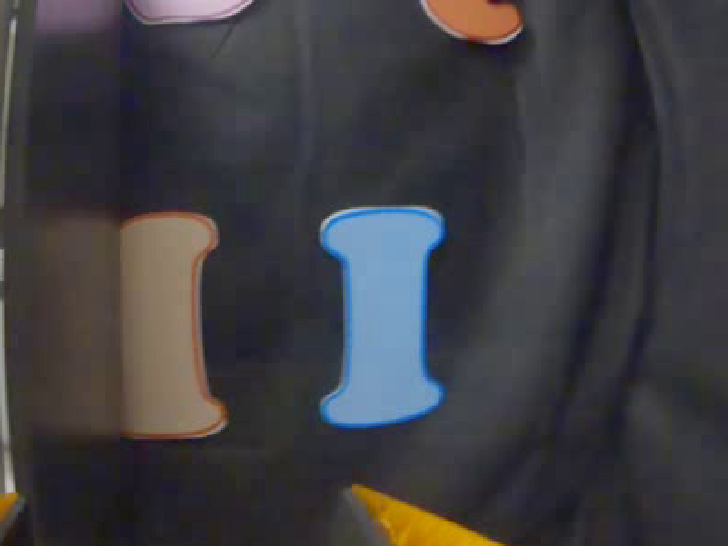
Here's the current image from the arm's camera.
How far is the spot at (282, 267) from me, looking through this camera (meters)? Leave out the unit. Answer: 0.696
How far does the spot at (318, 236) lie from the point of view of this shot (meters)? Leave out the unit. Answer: 0.707
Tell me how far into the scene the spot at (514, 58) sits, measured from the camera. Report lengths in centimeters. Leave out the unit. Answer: 77.9
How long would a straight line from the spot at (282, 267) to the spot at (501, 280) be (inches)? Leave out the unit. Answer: 11.6
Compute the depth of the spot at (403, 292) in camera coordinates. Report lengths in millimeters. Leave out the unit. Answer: 736
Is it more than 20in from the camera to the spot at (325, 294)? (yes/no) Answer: Yes
